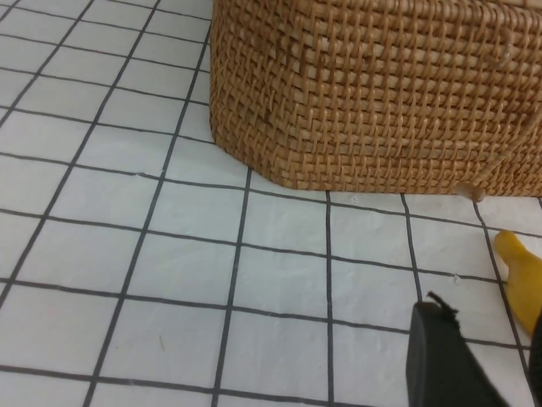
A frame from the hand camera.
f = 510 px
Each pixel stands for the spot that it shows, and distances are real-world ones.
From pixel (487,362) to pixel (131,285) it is 16.6 centimeters.
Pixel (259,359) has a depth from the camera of 21.5 centimeters.
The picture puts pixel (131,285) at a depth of 23.0 centimeters.
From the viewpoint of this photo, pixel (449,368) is 8.4 centimeters away.
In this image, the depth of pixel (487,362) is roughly 23.1 centimeters.
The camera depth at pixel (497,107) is 26.3 centimeters.
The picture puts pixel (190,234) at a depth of 25.6 centimeters.
